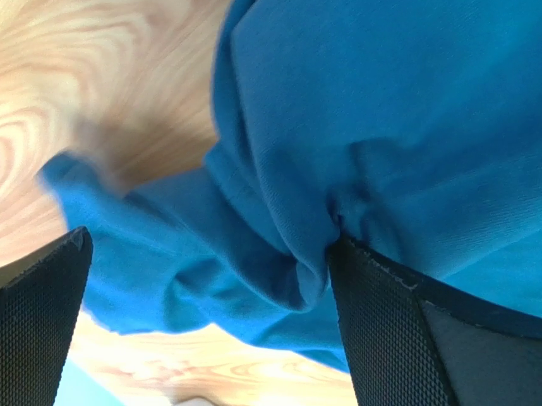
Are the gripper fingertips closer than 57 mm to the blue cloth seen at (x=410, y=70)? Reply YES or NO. NO.
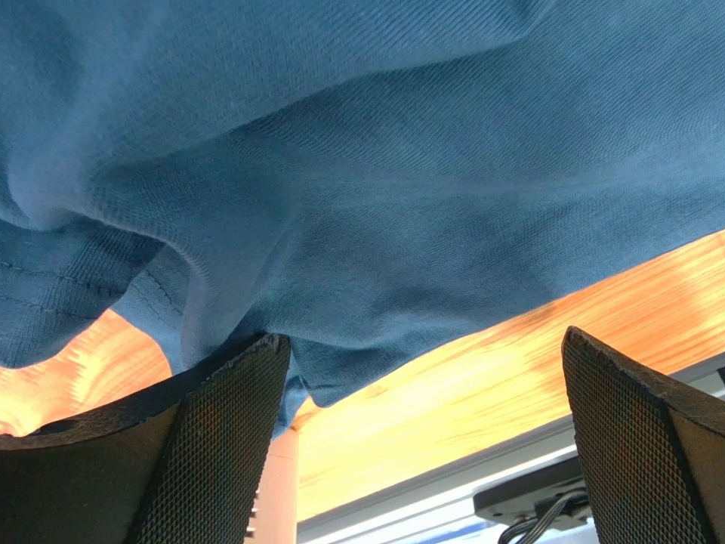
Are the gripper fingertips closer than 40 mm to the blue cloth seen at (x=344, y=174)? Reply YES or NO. NO.
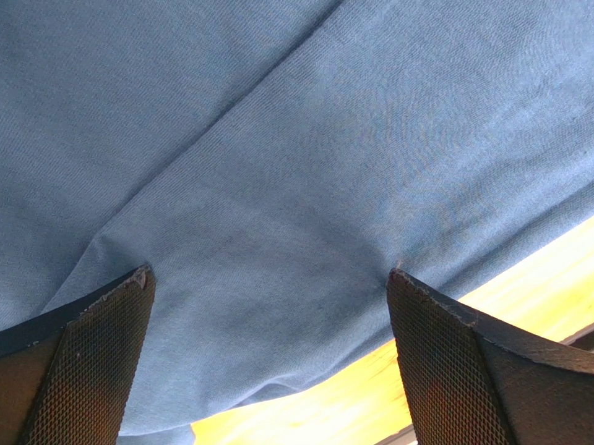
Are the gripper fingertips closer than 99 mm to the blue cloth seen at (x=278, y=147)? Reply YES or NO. YES.
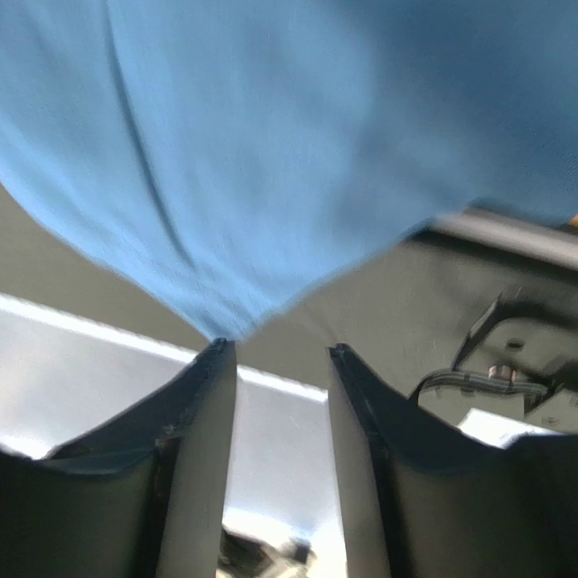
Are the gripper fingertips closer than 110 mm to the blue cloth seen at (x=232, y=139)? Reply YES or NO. YES.
